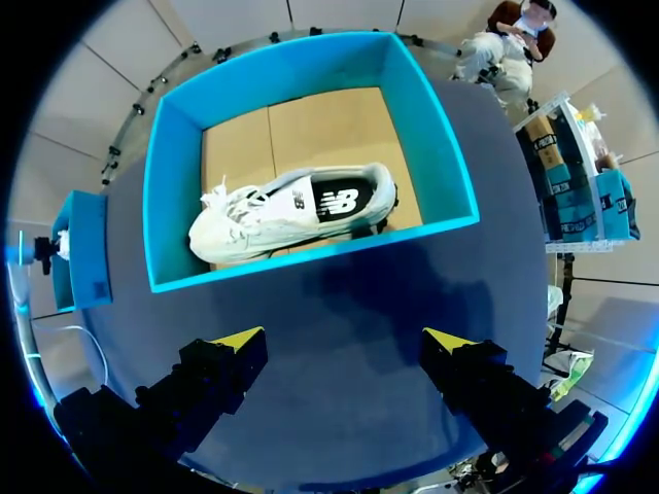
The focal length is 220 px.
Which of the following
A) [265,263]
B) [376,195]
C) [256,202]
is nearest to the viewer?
[265,263]

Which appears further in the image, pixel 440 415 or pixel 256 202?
pixel 440 415

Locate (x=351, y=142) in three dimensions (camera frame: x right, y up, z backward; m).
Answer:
(0.012, 0.179, -0.319)

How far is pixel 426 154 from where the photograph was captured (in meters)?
0.25

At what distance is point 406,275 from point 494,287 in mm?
184

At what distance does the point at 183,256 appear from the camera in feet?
0.83

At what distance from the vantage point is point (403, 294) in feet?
1.06

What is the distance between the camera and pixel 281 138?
0.32 meters

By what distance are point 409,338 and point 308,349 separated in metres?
0.16

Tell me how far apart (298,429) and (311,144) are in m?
0.53

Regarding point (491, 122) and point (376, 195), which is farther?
point (491, 122)

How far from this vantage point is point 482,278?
325 mm

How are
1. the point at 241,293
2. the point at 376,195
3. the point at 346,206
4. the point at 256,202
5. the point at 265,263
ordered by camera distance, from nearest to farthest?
the point at 265,263, the point at 376,195, the point at 256,202, the point at 346,206, the point at 241,293

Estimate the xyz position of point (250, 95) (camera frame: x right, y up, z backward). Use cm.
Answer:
(-15.8, 26.8, -27.0)

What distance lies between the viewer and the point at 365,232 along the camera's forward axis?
0.26 m

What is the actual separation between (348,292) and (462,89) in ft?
1.66

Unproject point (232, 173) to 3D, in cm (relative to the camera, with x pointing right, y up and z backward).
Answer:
(-19.0, 13.5, -31.6)

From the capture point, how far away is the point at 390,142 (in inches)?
12.60

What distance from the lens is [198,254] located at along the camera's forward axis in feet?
0.86

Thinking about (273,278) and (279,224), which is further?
(273,278)

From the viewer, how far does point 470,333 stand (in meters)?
0.32

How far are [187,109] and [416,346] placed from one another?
1.844 ft

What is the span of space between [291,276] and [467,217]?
0.818 ft
